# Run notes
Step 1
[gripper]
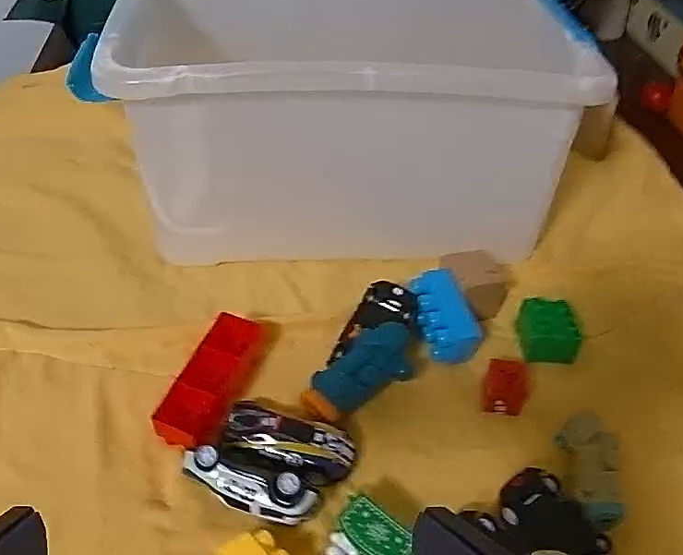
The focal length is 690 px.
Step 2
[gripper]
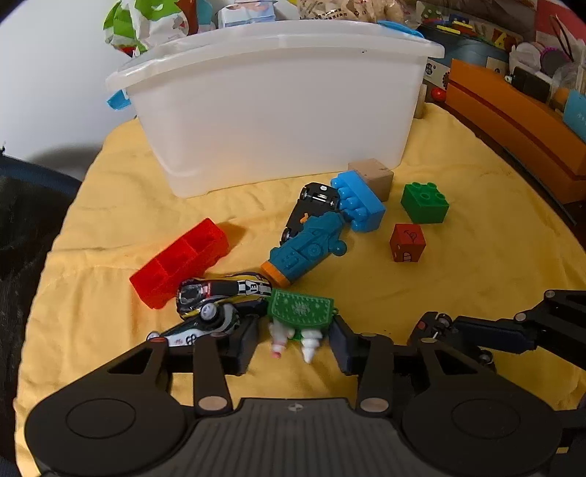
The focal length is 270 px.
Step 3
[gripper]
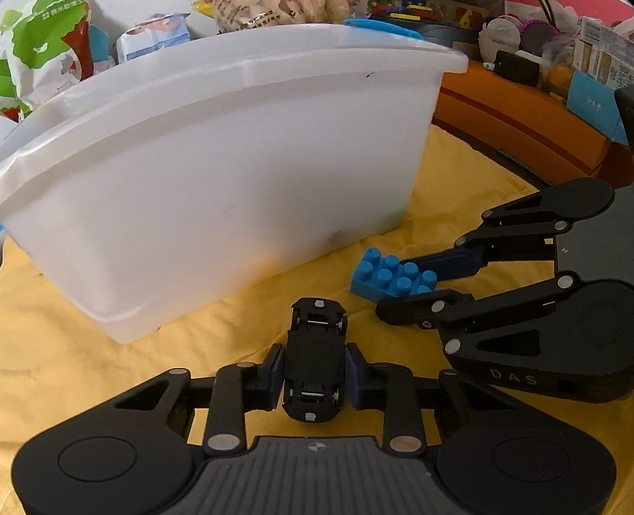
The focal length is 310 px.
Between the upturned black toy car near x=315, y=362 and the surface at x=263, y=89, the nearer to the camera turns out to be the surface at x=263, y=89.
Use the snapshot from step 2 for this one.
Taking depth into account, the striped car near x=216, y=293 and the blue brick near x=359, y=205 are 12.3 cm apart.
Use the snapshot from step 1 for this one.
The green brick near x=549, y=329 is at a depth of 37.4 cm.
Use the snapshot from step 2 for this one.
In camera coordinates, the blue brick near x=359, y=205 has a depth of 20.4 cm.
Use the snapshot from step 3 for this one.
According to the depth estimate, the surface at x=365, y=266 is 18.0 cm from the camera.
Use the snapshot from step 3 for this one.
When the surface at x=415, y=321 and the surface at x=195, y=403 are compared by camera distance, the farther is the surface at x=415, y=321.
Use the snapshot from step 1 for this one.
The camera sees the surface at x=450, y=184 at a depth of 39.1 cm.
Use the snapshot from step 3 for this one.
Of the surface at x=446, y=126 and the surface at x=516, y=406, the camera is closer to the surface at x=516, y=406.
